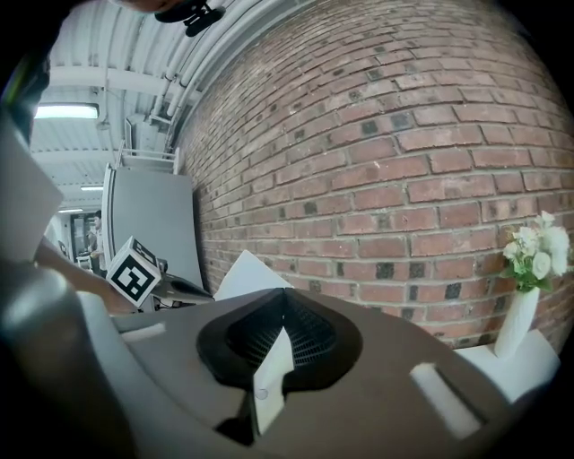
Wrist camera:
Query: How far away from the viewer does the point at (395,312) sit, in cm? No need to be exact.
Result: ~25cm
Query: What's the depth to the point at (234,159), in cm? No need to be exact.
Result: ~58cm
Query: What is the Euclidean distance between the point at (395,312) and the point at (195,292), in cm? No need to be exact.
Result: ~47cm
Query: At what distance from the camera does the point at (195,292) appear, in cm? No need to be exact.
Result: ~23cm
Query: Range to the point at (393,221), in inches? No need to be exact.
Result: ~10in
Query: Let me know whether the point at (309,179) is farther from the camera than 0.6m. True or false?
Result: false
